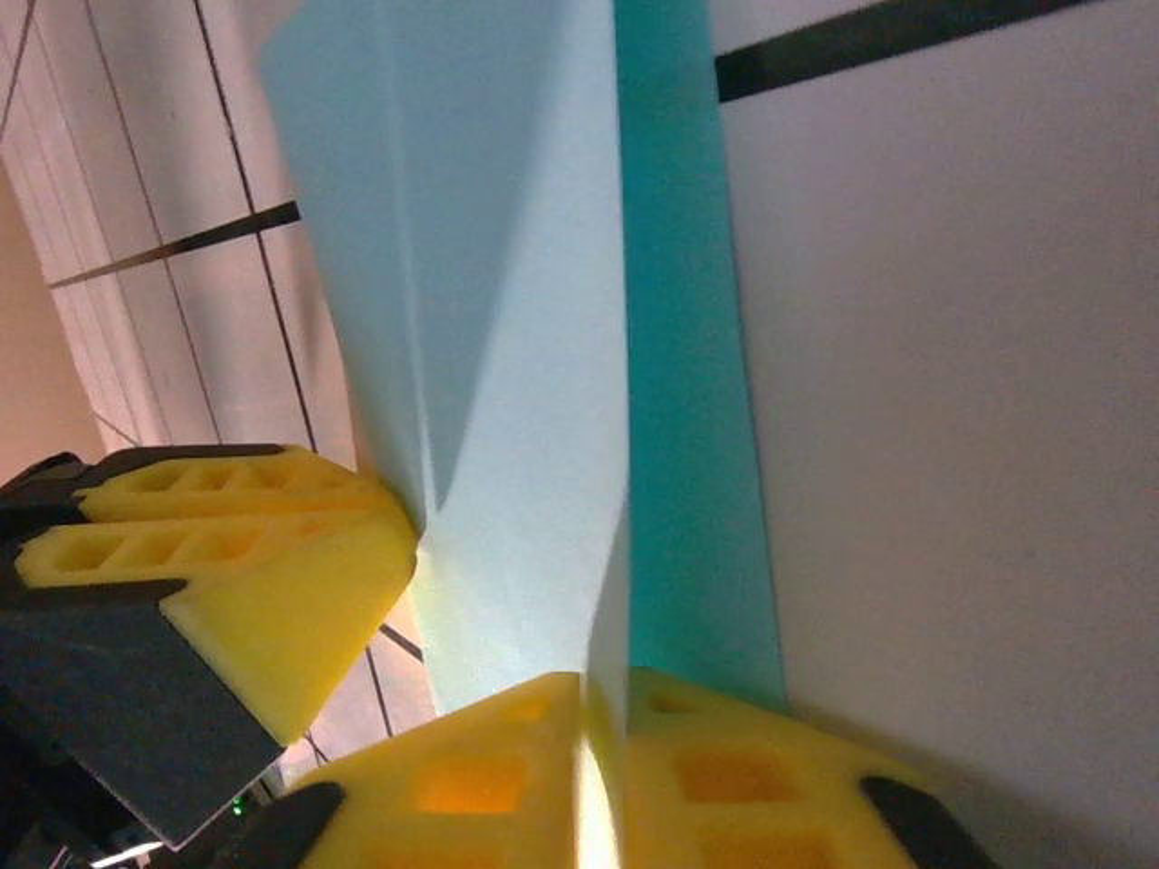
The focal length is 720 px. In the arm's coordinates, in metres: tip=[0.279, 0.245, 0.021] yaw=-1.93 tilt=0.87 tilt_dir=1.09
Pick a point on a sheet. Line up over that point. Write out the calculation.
Sheet: at (517, 362)
Going straight down, the gripper lands at: (646, 673)
Offset right in the picture ≈ -0.021 m
Offset up in the picture ≈ 0.041 m
Picture right, in the arm's axes = (cos(yaw), sin(yaw)) = (cos(-1.93), sin(-1.93)) = (-0.352, -0.936)
Picture up, in the arm's axes = (-sin(yaw), cos(yaw)) = (0.936, -0.352)
Move = offset right · picture right + offset up · picture up = -0.021 · (-0.352, -0.936) + 0.041 · (0.936, -0.352) = (0.046, 0.005) m
Target = tip + move = (0.279, 0.245) + (0.046, 0.005) = (0.325, 0.250) m
Distance to move = √(0.046² + 0.005²) = 0.046 m
Lined up to begin with (within 0.02 m)? 0.046 ≥ 0.02, so no
